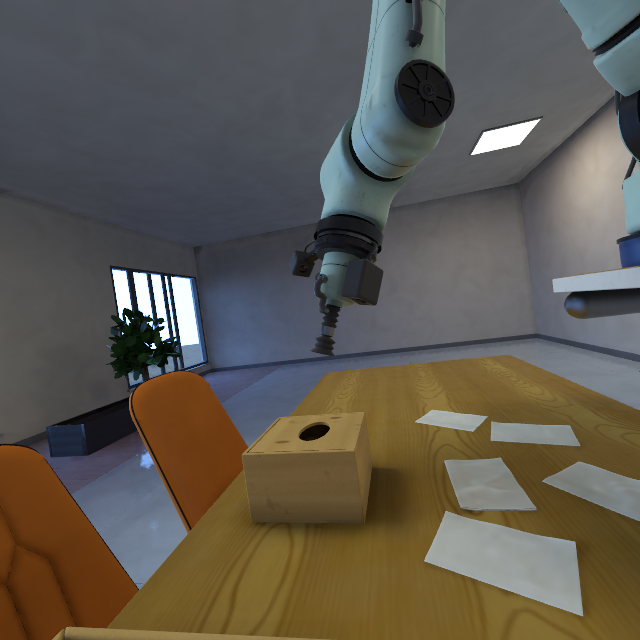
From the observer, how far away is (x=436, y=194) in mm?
5561

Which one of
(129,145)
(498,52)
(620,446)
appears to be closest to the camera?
(620,446)

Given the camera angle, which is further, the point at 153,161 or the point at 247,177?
the point at 247,177

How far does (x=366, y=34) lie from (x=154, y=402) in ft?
8.238

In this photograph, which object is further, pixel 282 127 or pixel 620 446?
pixel 282 127

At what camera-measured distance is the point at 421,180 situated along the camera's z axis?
15.742 feet

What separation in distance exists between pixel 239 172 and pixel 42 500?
12.582 feet

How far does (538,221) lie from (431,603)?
19.996 ft

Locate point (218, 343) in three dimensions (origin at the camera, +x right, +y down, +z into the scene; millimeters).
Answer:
(-2159, 500, 6845)

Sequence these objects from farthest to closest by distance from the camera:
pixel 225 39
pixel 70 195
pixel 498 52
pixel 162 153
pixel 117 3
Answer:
pixel 70 195 → pixel 162 153 → pixel 498 52 → pixel 225 39 → pixel 117 3

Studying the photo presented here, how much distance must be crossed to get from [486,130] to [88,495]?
4835mm

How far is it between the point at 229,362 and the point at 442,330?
4.322m

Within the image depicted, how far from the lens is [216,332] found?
6.841 meters

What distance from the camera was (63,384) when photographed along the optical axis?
12.513 feet

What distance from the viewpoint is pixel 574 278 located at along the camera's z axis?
1.665 feet

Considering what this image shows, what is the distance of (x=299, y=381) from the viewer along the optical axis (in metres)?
4.710

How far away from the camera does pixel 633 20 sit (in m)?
0.348

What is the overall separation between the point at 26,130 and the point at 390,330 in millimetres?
5375

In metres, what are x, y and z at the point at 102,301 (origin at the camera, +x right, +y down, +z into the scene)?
(-3.032, -0.258, 4.485)

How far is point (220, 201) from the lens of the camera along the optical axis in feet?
14.872

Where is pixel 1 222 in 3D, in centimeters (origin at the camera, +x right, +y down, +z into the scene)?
(-336.8, -103.1, 340.3)

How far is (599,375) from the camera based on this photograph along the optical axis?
3.073 m

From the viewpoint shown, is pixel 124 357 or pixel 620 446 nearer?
pixel 620 446
